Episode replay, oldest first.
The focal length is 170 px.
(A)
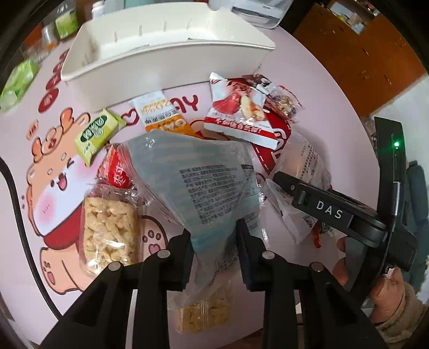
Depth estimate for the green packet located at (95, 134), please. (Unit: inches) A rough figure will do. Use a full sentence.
From the viewpoint of this photo, the green packet located at (95, 134) is 6 inches away.
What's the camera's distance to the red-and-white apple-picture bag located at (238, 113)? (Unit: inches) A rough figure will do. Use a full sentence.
Along the camera's viewing axis, the red-and-white apple-picture bag located at (238, 113) is 7 inches out.
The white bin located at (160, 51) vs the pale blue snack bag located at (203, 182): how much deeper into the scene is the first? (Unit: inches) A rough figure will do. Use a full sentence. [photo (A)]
With the pale blue snack bag located at (203, 182) set to zero depth, the white bin located at (160, 51) sits at 1 inch.
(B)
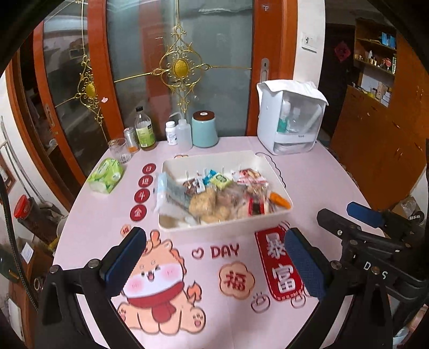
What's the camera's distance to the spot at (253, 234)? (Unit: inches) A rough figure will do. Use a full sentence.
The estimated depth of the spot at (253, 234) from the camera is 16 inches.
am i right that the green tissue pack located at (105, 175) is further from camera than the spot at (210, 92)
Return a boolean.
false
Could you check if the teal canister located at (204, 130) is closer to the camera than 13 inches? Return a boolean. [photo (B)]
false
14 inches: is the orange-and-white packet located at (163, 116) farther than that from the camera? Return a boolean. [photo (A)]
false
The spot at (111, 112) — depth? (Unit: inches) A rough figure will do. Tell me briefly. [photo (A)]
The spot at (111, 112) sits 7 inches from the camera.
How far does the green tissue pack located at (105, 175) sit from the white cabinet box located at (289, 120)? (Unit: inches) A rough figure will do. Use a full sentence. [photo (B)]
The white cabinet box located at (289, 120) and the green tissue pack located at (105, 175) sit about 29 inches from each other.
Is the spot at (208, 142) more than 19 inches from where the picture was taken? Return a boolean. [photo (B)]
true
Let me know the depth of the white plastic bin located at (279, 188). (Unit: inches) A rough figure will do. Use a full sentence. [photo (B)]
The white plastic bin located at (279, 188) lies at roughly 16 inches from the camera.
